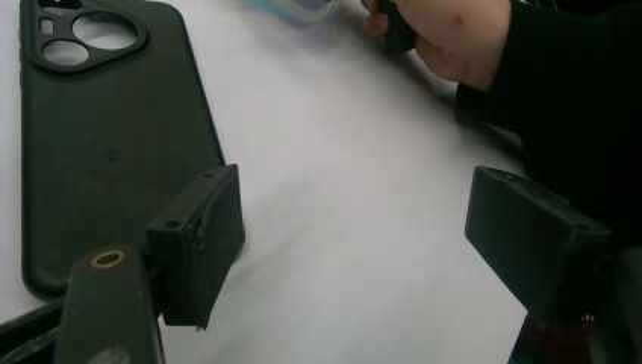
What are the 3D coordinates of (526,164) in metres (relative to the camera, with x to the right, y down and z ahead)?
(0.169, -0.014, 0.267)

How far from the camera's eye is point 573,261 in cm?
6.8

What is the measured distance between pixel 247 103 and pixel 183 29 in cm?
5.9

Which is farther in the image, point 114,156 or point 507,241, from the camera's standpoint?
point 114,156

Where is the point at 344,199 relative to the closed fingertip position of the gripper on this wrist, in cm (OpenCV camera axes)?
(0.3, 0.4, 7.2)

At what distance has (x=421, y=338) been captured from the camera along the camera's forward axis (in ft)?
0.52

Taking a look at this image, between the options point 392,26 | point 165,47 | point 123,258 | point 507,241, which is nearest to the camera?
point 123,258

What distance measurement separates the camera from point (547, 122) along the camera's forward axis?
23.3 cm

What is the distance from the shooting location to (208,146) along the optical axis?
15.9 centimetres

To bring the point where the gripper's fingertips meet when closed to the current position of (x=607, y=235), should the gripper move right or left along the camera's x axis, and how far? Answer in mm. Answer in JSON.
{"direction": "right", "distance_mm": 48}

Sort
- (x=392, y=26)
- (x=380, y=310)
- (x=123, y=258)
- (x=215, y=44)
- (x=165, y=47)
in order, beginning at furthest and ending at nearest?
(x=392, y=26) > (x=215, y=44) > (x=165, y=47) > (x=380, y=310) > (x=123, y=258)

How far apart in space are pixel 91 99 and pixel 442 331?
0.20 metres

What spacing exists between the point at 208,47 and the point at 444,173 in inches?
6.96

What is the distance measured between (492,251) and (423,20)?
190 millimetres

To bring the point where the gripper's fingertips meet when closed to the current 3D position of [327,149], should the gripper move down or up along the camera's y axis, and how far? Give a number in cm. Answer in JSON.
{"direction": "up", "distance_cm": 2.6}

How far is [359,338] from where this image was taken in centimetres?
14.9

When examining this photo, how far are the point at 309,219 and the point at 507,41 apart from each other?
0.589 feet

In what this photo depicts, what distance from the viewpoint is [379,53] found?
0.27 meters

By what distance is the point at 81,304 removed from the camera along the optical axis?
5.4cm

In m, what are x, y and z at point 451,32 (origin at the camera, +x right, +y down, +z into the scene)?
(0.091, -0.102, 0.224)

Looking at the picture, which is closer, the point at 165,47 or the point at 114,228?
the point at 114,228

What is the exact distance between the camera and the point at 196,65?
0.604 ft

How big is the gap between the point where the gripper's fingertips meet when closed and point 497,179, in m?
0.04

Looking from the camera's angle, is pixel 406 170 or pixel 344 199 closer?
pixel 344 199

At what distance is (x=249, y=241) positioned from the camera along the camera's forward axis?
0.502 ft

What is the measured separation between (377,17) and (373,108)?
0.07 meters

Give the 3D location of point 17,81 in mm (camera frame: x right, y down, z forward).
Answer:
(-142, -47, 153)
